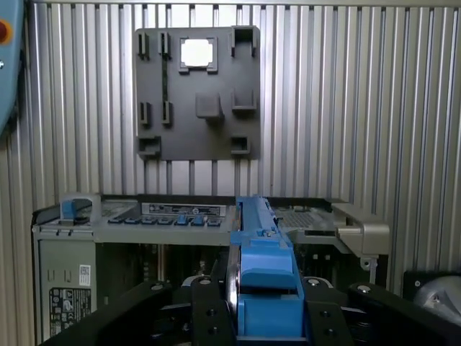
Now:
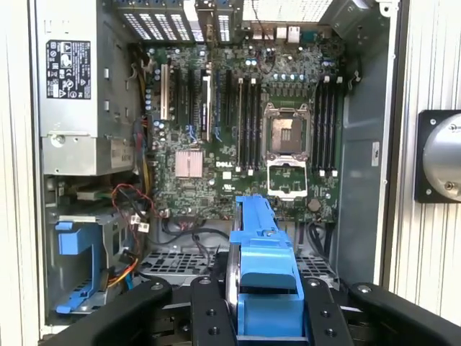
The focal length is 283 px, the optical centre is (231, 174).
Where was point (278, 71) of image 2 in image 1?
hidden
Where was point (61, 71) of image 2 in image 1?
[63, 314]
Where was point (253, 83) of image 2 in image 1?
hidden
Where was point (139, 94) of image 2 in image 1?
[137, 267]
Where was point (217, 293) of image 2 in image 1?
on the gripper
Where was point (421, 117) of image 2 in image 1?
[406, 278]
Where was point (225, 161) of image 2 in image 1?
hidden
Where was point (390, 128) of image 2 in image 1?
out of view
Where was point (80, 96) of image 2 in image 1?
hidden
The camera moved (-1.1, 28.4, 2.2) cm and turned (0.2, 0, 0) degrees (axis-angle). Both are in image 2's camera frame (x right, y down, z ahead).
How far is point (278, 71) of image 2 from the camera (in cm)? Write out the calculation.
In image 1: hidden, so can't triangulate
Estimated depth ~ 45.0 cm
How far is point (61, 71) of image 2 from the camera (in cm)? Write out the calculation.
In image 1: (63, 314)
Lens distortion: small
With the camera's turn undone = (63, 314) rotated by (-0.2, 0, 0) degrees = (63, 315)
Parallax in y = 315 - 71 = 244 px
Pixels from centre = 315 - 174 = 141 px
Depth = (focal length * move down - pixels from centre * move ahead) / parallax = (283 * 28.4 - 141 * 2.2) / 244 = (8037.2 - 310.2) / 244 = 7727 / 244 = 31.7 cm
